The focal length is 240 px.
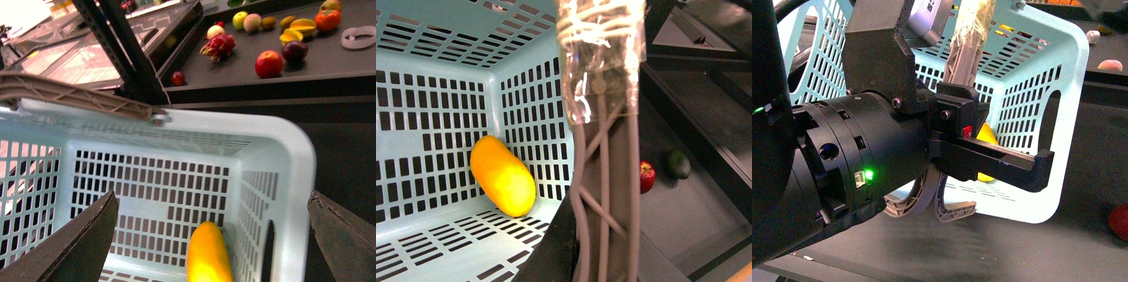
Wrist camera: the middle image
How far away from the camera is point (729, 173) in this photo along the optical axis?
2.357ft

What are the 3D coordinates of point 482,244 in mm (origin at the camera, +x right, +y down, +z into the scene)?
(-82, 102, 236)

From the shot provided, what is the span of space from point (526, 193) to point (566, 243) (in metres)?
0.226

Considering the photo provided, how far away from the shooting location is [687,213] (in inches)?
24.89

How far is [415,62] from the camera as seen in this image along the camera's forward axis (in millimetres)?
278

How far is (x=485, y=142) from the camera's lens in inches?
11.70

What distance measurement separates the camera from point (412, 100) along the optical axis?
0.278 meters

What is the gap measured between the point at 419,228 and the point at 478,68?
216 mm

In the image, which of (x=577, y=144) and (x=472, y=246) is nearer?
(x=577, y=144)

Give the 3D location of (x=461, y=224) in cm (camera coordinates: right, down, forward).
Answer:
(-12.2, 9.6, 27.6)

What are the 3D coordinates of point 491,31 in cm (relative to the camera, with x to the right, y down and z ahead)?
(-7.2, -11.3, 23.3)

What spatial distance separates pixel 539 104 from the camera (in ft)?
0.932

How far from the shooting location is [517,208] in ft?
0.940

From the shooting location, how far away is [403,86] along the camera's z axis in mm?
270

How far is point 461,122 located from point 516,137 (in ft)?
0.255

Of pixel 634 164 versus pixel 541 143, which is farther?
pixel 541 143

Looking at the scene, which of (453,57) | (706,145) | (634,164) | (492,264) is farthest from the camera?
(706,145)

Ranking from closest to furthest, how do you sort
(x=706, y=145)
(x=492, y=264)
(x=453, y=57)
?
(x=492, y=264)
(x=453, y=57)
(x=706, y=145)

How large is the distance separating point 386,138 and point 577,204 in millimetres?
280

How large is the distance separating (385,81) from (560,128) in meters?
0.196

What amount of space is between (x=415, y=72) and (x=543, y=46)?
0.520ft

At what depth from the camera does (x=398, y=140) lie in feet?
0.882

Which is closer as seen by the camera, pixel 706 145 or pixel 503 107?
pixel 503 107
